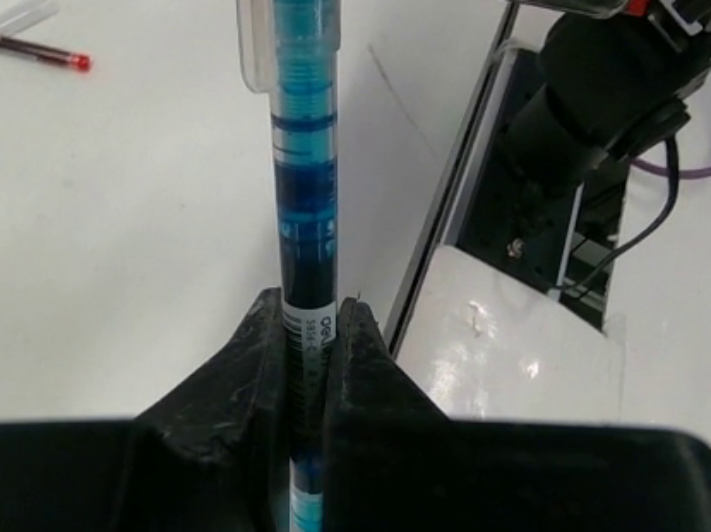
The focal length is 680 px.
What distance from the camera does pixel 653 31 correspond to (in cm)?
34.3

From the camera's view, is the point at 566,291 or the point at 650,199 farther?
the point at 650,199

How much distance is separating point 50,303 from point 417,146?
0.252 m

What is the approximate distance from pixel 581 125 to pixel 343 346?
32.5cm

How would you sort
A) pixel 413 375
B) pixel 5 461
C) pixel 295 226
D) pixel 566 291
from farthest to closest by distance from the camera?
pixel 566 291 → pixel 413 375 → pixel 295 226 → pixel 5 461

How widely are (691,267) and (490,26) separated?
0.242 meters

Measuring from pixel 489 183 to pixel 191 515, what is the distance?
421mm

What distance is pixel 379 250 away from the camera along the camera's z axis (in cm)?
41.5

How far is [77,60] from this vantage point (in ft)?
1.289

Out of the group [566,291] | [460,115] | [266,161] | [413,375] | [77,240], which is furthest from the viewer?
[460,115]

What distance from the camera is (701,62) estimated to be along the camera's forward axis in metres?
0.340

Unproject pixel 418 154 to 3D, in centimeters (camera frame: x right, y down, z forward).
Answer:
(4.3, -7.6, 45.7)

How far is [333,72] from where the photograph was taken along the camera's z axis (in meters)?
0.097

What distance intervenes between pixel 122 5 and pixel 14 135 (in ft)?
0.393

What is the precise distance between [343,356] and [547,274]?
359 mm

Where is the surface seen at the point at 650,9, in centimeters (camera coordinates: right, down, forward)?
(15.2, -13.2, 34.0)

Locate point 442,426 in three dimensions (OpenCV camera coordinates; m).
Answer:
(0.004, 0.008, 0.035)

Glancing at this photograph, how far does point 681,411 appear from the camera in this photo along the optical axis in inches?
17.43

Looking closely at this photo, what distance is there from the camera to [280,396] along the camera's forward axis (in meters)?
0.094

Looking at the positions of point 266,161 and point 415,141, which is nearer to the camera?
point 266,161

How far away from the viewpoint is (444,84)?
1.615ft

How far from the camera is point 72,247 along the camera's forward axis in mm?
353
